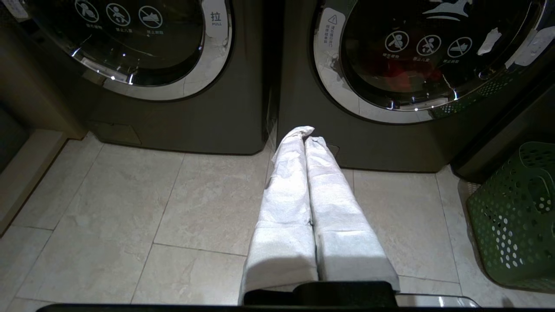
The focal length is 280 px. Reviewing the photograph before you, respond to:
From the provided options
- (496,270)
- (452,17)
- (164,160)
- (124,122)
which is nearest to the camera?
(452,17)

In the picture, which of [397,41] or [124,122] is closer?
[397,41]

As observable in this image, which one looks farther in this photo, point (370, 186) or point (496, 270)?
point (370, 186)

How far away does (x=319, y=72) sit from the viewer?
2.502ft

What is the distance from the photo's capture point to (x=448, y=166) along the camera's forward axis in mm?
1176

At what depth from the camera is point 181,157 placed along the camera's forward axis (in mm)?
1162

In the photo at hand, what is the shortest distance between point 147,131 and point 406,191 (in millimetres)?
1017

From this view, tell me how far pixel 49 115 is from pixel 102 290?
0.672m

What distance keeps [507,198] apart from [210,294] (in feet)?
3.132

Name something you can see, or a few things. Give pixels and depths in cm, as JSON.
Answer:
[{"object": "clothes", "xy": [401, 78], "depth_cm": 77.9}]

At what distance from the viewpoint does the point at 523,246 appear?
0.775 meters

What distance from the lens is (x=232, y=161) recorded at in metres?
1.162

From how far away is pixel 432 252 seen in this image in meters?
0.976

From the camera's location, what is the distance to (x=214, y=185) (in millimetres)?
1097

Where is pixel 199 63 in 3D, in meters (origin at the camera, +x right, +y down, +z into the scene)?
(-0.211, -0.258, 0.777)

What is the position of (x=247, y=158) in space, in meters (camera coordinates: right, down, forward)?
(-0.120, 0.000, 1.171)

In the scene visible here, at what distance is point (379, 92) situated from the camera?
32.57 inches

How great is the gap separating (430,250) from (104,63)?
47.03 inches
